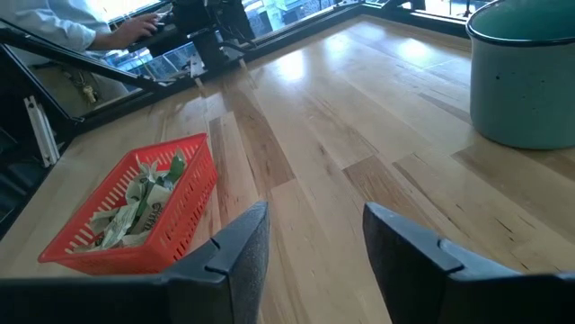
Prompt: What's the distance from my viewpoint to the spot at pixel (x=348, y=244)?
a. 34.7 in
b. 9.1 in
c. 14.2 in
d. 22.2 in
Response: b. 9.1 in

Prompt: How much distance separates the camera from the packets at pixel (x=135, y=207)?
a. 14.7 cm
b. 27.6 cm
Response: b. 27.6 cm

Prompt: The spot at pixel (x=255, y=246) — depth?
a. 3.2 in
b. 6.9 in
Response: a. 3.2 in

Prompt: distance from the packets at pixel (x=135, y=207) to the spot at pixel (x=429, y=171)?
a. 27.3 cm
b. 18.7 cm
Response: a. 27.3 cm

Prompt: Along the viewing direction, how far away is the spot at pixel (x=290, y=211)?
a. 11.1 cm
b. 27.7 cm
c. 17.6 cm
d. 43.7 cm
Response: b. 27.7 cm

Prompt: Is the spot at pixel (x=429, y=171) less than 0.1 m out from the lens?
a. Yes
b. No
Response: b. No

